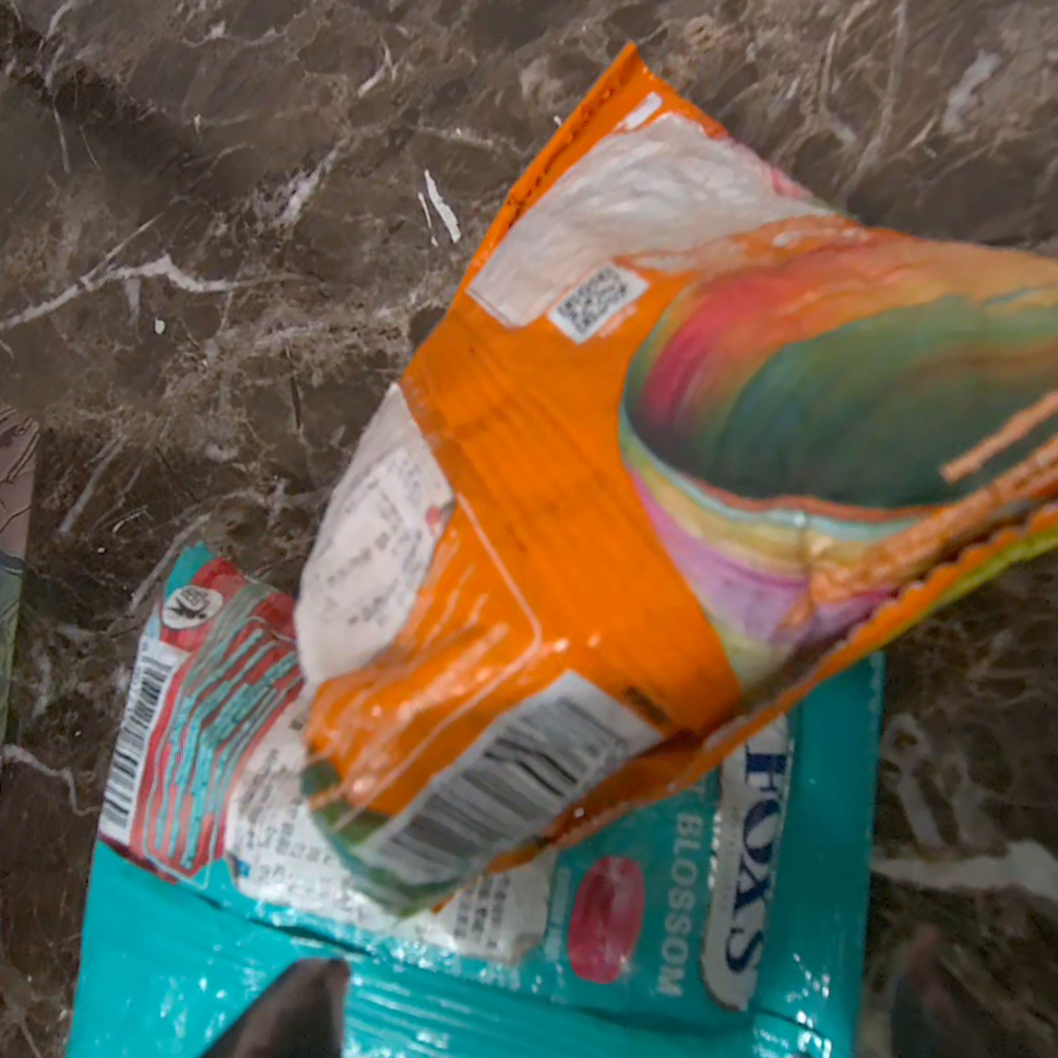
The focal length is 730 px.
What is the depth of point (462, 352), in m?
0.11
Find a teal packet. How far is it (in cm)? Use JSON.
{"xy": [602, 1030], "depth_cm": 11.5}
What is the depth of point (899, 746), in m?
0.13
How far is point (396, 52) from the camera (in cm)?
21.9
